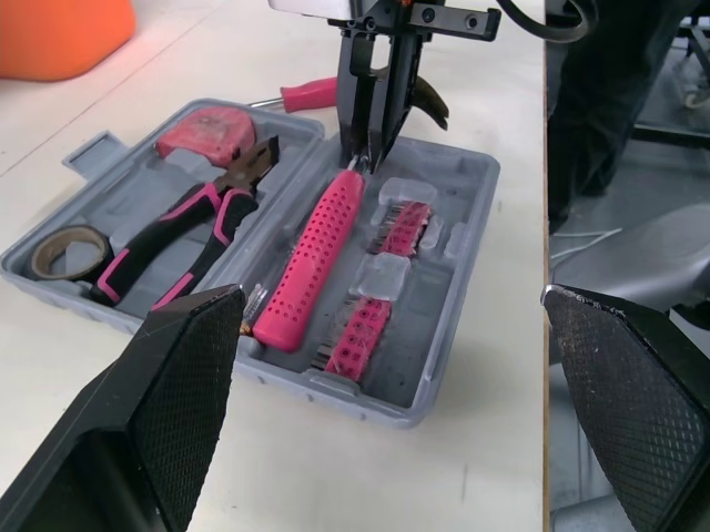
The range from the camera to the surface at x=159, y=402 is 0.061 metres.
In this image, the depth of the tool case at x=438, y=321 is roughly 0.215 metres.
The distance between the lens and the surface at x=629, y=432 is 0.071 metres.
From the lens, the surface at x=332, y=299 is about 0.236 metres away.
Measured from the camera, the surface at x=79, y=249 is 0.248 metres away.
